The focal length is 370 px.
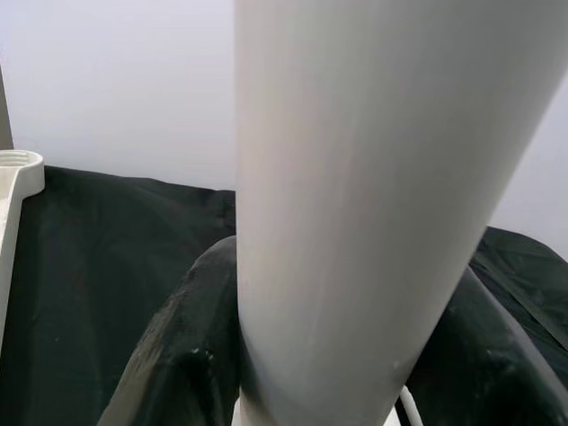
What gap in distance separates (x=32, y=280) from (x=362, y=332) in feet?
1.039

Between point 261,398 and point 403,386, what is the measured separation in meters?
0.027

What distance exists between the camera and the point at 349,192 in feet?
0.168

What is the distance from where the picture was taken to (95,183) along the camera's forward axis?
420mm

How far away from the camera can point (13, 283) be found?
11.11 inches

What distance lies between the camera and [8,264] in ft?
0.969

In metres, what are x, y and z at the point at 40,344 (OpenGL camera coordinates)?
(-0.154, -0.083, -0.230)

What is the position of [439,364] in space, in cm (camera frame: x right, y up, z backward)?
(2.6, -2.5, -6.1)

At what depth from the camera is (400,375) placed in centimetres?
6.4

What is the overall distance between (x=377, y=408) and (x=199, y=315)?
3.8 cm

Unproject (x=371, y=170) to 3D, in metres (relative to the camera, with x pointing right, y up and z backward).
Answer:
(0.012, 0.006, -0.049)

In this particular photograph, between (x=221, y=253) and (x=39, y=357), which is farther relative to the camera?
(x=39, y=357)

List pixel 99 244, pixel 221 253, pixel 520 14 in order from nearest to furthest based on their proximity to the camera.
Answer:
pixel 520 14
pixel 221 253
pixel 99 244

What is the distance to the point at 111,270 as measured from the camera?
0.316 metres

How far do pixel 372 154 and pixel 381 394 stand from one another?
0.143ft

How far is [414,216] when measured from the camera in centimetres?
5.3

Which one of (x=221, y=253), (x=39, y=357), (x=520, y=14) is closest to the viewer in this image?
(x=520, y=14)

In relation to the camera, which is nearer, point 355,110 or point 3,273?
point 355,110

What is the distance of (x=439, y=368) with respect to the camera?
61 mm

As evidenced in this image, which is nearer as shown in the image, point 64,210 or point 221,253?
point 221,253

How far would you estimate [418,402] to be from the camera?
0.217ft

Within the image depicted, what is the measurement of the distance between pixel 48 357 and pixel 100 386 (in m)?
0.043

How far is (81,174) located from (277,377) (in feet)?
1.455
